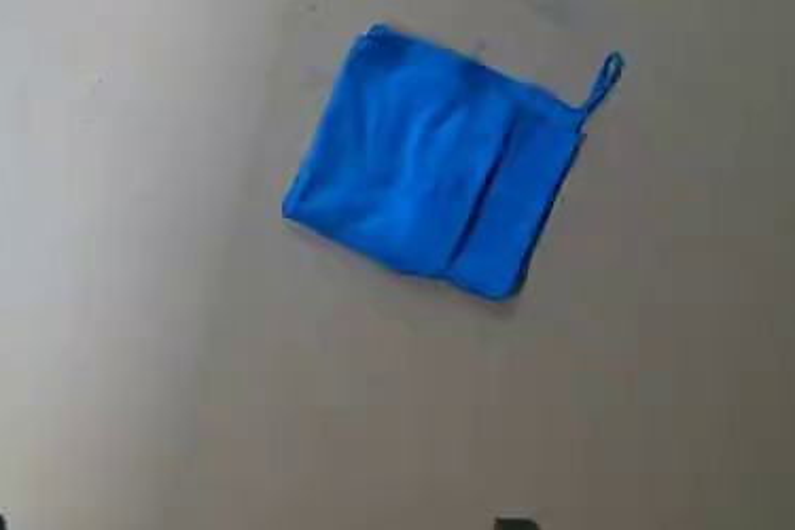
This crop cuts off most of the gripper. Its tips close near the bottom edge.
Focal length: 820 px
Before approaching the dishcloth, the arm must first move 10.0 cm right and 5.9 cm up.
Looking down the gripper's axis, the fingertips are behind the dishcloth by 41.8 cm.
